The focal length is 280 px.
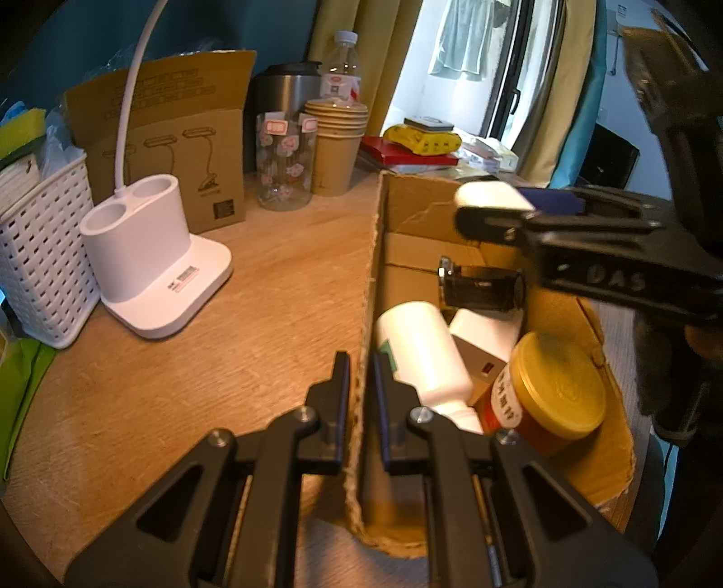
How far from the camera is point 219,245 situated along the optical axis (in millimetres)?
210

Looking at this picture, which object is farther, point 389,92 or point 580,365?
point 389,92

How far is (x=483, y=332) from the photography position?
155 mm

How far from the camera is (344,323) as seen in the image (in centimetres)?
18.8

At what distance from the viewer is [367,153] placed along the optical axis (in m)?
0.413

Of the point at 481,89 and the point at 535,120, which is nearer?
the point at 535,120

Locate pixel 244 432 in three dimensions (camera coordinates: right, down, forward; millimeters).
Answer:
(-60, 73, 123)

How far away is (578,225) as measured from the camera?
0.080 metres

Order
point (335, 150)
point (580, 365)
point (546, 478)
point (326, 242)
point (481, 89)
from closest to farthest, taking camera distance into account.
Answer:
point (546, 478) < point (580, 365) < point (326, 242) < point (335, 150) < point (481, 89)

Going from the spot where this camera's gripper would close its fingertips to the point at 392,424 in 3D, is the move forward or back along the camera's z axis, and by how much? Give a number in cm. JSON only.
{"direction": "back", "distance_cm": 5.4}

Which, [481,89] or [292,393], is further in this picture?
[481,89]

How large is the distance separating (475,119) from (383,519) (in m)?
2.032

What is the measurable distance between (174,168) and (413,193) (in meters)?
0.221

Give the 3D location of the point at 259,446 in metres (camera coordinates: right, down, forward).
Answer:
(-0.029, 0.045, 0.069)

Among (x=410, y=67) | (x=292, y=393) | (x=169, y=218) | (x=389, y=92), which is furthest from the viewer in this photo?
(x=410, y=67)

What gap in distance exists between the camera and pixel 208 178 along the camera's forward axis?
213 mm

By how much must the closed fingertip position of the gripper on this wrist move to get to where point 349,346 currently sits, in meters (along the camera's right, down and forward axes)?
(-0.006, 0.000, 0.045)

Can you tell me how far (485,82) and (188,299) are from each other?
75.68 inches

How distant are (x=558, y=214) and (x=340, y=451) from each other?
0.177 meters

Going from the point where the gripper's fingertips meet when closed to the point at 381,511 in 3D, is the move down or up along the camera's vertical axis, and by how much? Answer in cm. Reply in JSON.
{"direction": "down", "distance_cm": 7.0}

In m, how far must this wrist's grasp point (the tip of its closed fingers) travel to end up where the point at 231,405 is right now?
0.075

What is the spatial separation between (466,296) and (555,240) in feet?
0.315

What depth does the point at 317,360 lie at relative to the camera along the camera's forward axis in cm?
16.5

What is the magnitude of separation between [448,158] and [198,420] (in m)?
0.519

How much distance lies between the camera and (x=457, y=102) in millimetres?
1514

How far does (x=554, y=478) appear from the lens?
4.6 cm

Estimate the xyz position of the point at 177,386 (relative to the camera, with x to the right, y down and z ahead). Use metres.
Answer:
(-0.107, 0.055, 0.131)
